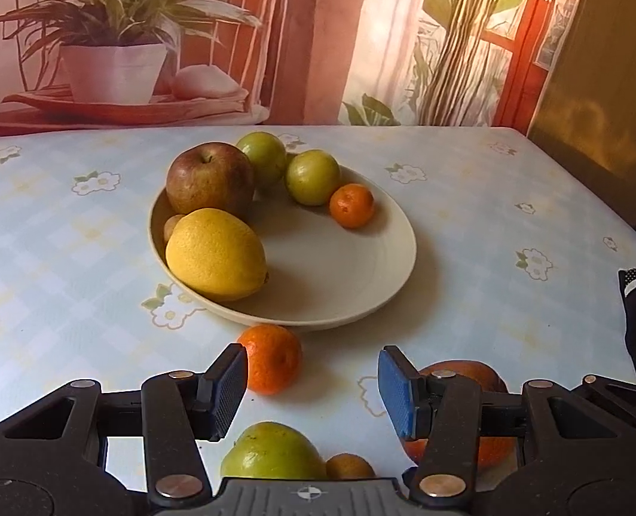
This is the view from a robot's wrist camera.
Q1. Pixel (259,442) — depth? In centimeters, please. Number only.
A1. 18.1

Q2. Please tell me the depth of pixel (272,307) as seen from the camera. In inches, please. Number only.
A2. 11.3

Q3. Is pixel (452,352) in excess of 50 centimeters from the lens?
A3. no

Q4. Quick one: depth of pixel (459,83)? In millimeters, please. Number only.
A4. 654

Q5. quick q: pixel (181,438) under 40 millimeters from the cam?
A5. no

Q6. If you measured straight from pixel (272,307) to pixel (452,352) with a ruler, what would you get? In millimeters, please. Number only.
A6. 124

